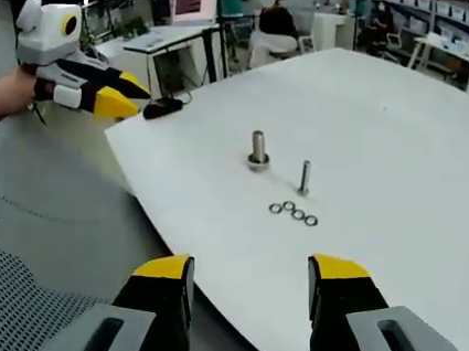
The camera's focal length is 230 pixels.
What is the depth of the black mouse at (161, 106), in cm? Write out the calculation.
Real size ≈ 10.1 cm
Edge pixels: (143, 112), (180, 101)
Apparent size = √((180 − 143)² + (112 − 101)²) = 39 px
Distance = focal length × real size ÷ apparent size = 230 × 10.1 ÷ 39 = 59.6 cm
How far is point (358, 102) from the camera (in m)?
0.558
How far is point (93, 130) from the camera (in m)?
2.172
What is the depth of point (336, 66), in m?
0.810
